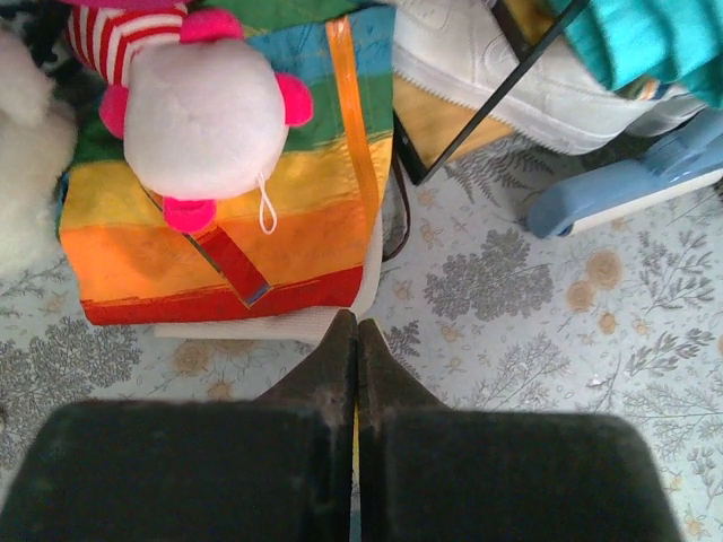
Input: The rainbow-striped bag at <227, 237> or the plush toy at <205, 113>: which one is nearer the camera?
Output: the plush toy
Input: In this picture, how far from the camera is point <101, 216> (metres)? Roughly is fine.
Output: 0.32m
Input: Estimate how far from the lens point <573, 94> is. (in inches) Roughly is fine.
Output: 14in
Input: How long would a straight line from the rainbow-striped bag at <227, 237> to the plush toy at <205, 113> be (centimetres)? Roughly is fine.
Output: 10cm
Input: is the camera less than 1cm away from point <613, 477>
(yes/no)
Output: no
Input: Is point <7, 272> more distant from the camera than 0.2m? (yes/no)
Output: yes
